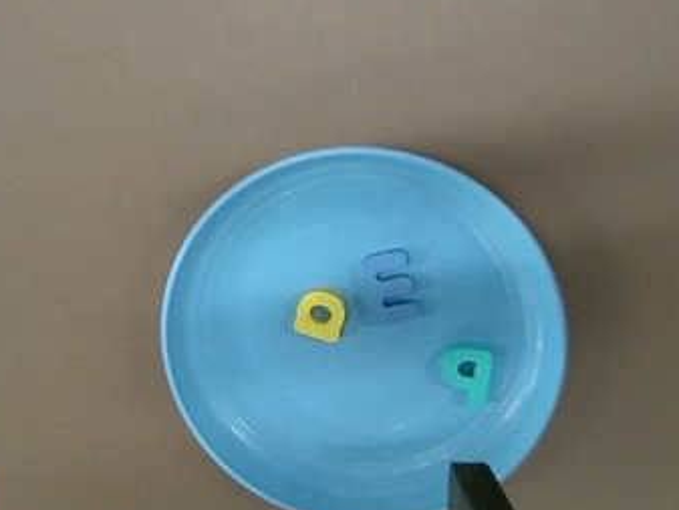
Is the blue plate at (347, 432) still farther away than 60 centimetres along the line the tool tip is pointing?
No.

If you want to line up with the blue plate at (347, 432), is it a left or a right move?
Right.

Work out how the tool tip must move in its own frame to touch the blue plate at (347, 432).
Right by 5.1 centimetres, down by 9.0 centimetres and forward by 23.9 centimetres.

